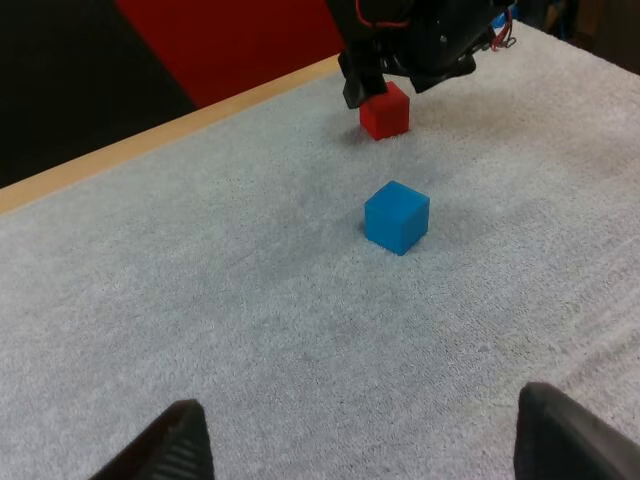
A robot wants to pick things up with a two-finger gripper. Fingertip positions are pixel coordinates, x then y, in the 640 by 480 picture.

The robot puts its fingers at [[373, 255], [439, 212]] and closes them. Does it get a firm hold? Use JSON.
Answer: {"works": true}

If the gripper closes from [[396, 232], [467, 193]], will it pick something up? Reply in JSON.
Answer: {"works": false, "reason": "finger_hits_object"}

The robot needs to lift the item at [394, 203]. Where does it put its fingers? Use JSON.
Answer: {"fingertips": [[357, 211], [437, 245]]}

